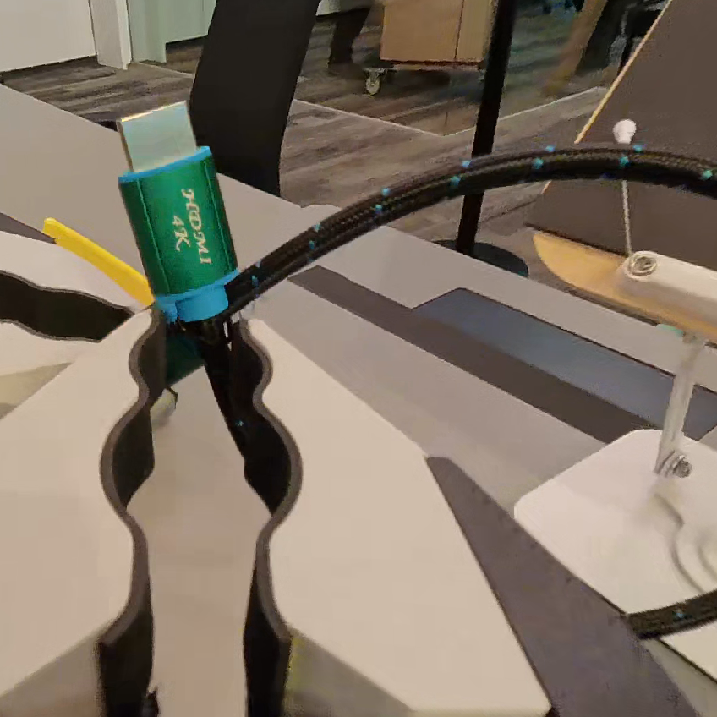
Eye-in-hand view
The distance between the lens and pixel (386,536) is 0.08 metres.
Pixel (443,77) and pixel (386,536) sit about 4.78 metres from each other.
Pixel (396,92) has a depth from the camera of 4.31 metres.
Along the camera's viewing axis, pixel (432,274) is 0.76 metres out.
